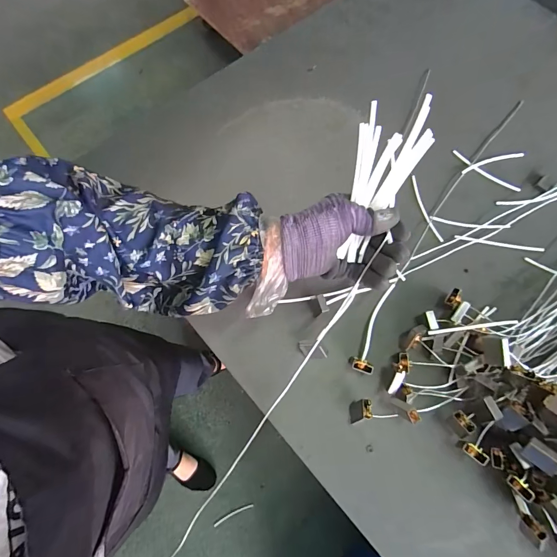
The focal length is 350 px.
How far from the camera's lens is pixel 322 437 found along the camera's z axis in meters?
0.47

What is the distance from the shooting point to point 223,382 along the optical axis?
1.18 m

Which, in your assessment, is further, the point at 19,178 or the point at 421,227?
the point at 421,227

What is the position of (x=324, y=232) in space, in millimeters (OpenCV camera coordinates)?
(42, -42, 319)

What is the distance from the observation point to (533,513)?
414 millimetres

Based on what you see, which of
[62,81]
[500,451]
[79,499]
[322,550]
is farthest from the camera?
[62,81]

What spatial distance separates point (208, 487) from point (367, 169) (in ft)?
3.46

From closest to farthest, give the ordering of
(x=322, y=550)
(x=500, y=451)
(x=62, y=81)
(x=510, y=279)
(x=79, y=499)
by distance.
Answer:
1. (x=79, y=499)
2. (x=500, y=451)
3. (x=510, y=279)
4. (x=322, y=550)
5. (x=62, y=81)

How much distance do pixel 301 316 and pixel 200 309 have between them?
0.672 ft

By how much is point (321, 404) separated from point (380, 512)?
0.463 ft

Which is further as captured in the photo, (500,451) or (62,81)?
(62,81)

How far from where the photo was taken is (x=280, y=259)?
1.036 ft

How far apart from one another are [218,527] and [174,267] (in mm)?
1027

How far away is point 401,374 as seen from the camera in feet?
1.48

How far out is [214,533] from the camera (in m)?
1.03

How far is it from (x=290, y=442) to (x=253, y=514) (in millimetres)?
763

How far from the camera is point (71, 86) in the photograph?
1.81 meters

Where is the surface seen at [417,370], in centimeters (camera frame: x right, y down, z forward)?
(19.2, 12.7, 48.9)

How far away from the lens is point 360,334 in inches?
20.31

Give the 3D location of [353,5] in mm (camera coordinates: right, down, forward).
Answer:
(156, -571, 724)

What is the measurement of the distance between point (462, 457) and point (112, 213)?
509 millimetres

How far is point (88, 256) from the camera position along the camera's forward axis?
0.30 m
